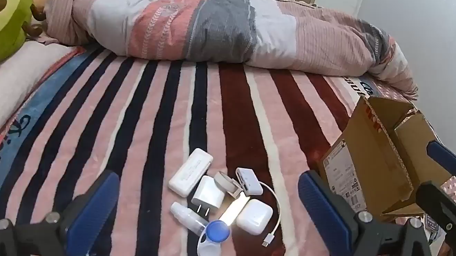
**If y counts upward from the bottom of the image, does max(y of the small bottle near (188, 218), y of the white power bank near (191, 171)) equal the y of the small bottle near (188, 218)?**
No

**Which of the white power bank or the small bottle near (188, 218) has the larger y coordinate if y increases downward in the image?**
The small bottle

